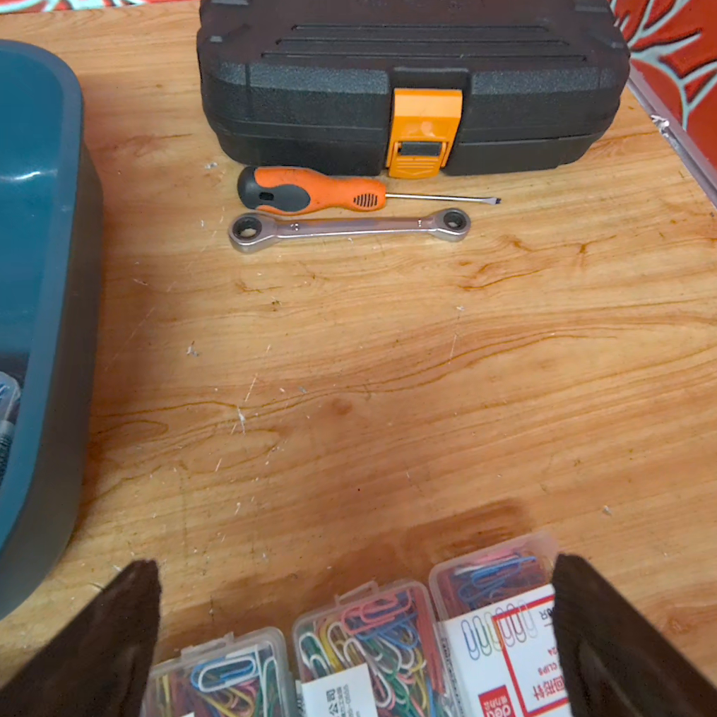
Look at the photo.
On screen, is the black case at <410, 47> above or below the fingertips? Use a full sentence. In the image, the black case at <410, 47> is above the fingertips.
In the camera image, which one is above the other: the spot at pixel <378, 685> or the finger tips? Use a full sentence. The finger tips appear above the spot at pixel <378, 685> in the camera image.
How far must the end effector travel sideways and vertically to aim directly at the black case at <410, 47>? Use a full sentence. In the plane perpendicular to the gripper's axis, the tool must move to align with the black case at <410, 47> by 1.0 in to the right and 3.7 in up.
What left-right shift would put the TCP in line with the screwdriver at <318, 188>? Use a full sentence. Lining my fingers up with the screwdriver at <318, 188> takes a sideways move of 1.0 in to the left.
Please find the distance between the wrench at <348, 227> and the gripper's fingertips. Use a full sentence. The gap from the gripper tips to the wrench at <348, 227> is around 8.0 in.
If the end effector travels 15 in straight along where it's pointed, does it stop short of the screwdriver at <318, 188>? no
